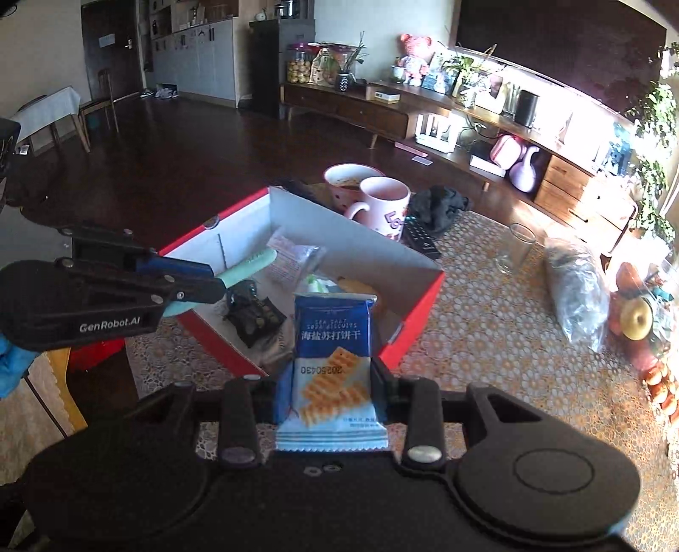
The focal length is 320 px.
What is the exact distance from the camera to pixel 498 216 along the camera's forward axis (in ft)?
5.13

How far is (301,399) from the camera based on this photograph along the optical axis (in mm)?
127

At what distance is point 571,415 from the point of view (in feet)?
1.04

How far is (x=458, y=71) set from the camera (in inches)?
57.10

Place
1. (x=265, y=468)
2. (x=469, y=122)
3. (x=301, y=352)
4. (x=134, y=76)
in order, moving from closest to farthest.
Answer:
(x=265, y=468)
(x=301, y=352)
(x=469, y=122)
(x=134, y=76)

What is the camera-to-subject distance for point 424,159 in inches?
76.04

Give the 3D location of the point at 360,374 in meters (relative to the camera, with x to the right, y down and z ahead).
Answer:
(0.012, 0.037, 0.134)

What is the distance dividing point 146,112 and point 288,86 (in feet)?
7.31

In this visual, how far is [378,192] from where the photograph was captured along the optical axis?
1.678ft

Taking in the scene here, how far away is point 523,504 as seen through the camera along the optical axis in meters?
0.04

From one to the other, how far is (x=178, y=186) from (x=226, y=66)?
1731 mm

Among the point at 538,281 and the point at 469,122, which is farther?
the point at 469,122

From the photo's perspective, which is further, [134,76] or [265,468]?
[134,76]

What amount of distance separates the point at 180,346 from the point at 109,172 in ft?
7.62

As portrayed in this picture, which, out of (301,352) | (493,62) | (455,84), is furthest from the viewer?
(455,84)

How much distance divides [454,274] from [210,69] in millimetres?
3429

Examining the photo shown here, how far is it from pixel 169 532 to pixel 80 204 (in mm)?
2350

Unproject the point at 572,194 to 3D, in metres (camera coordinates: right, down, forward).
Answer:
(1.180, -0.470, 1.178)

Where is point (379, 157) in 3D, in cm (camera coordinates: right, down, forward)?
(30.1, -86.9, 193.5)

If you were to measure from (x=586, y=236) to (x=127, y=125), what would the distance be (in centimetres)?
419.2

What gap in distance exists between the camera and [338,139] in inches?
83.95

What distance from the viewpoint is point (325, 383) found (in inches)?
5.20

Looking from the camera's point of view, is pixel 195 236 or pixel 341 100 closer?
pixel 195 236
